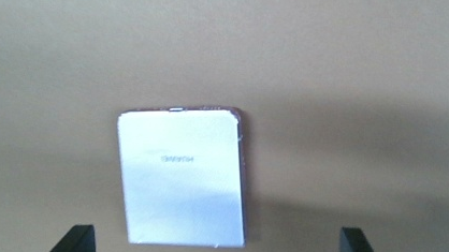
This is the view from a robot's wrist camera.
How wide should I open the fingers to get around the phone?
7.5 cm.

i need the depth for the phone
25.2 cm.

